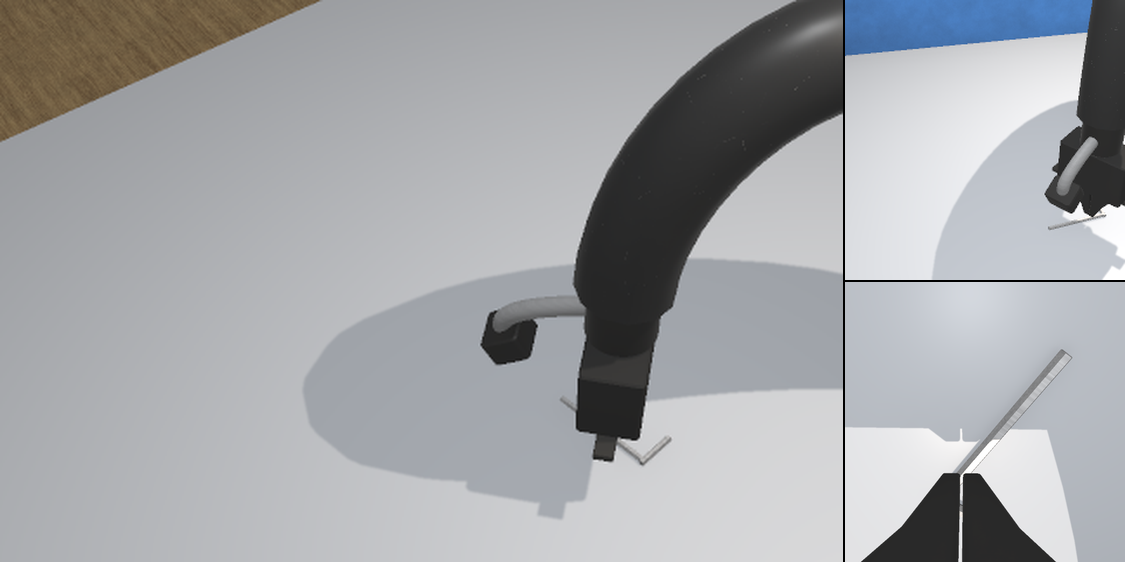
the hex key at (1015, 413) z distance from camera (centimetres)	11
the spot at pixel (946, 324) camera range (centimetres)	10
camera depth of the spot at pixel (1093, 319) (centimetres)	10
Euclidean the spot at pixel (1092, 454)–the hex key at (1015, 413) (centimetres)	4
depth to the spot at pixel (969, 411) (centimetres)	11
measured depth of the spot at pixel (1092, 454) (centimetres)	13
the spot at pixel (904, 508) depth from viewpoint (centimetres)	14
